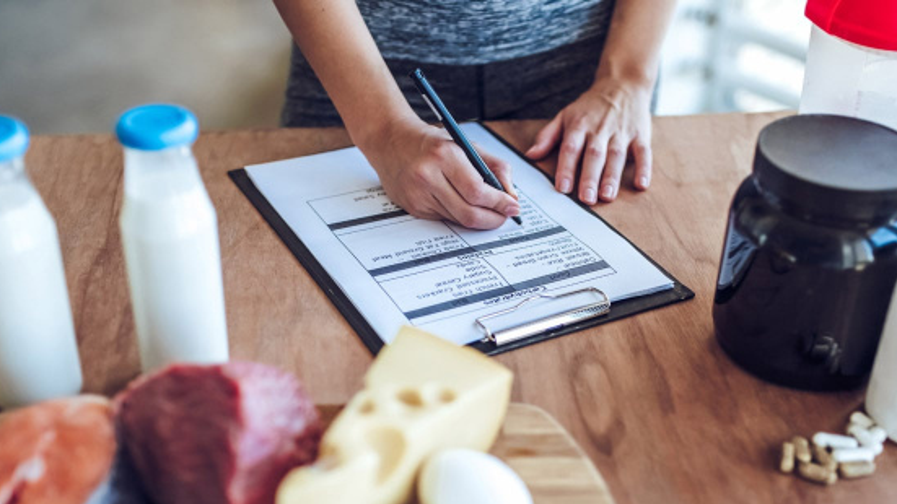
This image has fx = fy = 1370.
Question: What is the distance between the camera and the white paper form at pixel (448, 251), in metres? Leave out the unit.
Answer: 1.063

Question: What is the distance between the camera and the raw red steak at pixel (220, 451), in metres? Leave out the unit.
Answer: 0.759

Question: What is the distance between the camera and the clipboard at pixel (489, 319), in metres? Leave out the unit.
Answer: 0.973

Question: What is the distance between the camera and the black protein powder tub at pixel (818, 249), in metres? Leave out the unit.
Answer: 0.851

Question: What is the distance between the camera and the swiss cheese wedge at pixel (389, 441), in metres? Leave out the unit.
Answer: 0.778

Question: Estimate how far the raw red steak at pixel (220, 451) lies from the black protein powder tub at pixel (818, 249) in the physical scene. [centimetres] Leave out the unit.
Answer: 38.2

